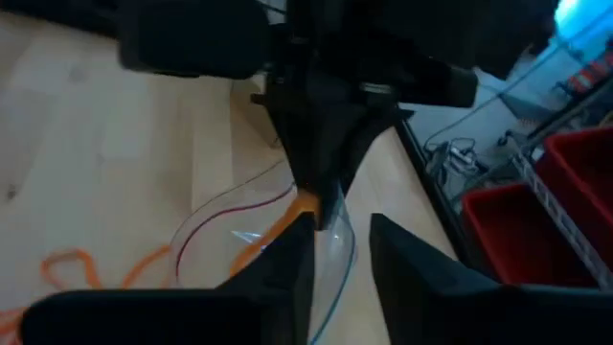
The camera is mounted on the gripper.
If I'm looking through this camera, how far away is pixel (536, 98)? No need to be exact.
Its depth is about 130 inches.

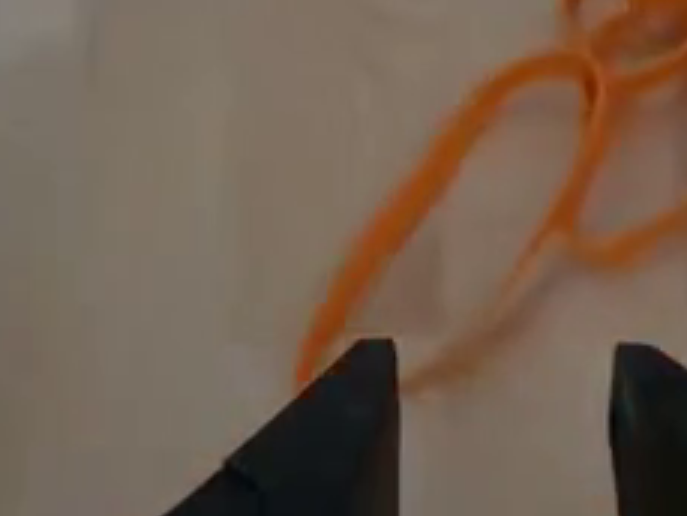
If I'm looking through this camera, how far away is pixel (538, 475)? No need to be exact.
Its depth is about 6 inches.

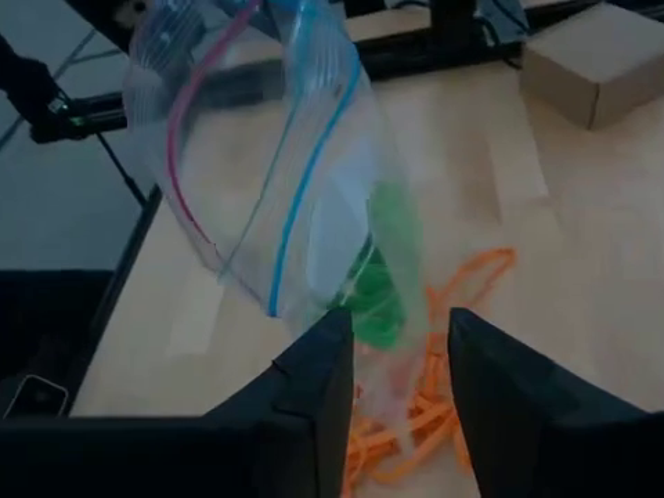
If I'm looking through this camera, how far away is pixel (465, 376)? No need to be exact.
Its depth is about 3 inches.

